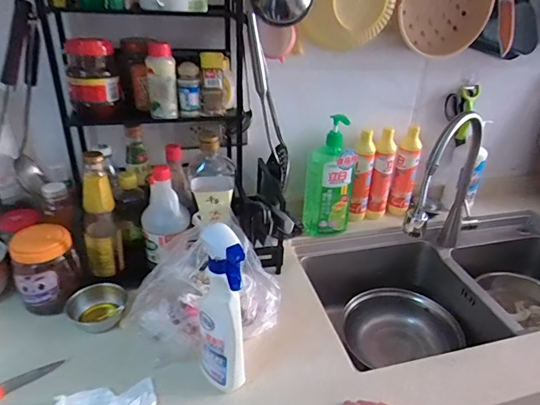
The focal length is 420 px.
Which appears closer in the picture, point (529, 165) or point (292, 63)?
point (292, 63)

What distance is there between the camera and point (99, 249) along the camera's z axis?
788 mm

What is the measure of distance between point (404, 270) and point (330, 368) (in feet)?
1.495

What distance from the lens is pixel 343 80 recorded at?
3.163 ft

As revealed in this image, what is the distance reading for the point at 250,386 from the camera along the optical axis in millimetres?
654

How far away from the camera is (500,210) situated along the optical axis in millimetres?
1224

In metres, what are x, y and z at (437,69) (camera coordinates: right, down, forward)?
(0.403, -0.320, 0.988)

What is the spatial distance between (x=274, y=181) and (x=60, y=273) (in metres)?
0.427

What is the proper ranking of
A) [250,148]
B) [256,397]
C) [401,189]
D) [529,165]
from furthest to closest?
[529,165], [401,189], [250,148], [256,397]

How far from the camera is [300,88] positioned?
0.901 m

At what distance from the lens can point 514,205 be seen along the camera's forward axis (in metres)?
1.231

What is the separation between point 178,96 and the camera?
29.69 inches

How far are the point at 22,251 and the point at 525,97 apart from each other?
1337mm

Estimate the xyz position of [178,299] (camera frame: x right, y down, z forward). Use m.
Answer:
(-0.146, 0.156, 0.687)

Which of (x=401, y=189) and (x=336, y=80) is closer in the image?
(x=336, y=80)

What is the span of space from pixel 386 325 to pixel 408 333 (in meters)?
0.056

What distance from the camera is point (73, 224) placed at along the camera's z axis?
78.1cm

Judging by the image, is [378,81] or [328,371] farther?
[378,81]

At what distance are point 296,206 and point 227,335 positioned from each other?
1.618ft

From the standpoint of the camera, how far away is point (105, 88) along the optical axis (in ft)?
2.384

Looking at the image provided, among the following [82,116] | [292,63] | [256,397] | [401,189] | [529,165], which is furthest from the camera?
[529,165]

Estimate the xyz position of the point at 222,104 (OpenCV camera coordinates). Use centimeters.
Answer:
(-8.4, -17.7, 76.7)

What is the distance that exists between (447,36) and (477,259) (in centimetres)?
58.2
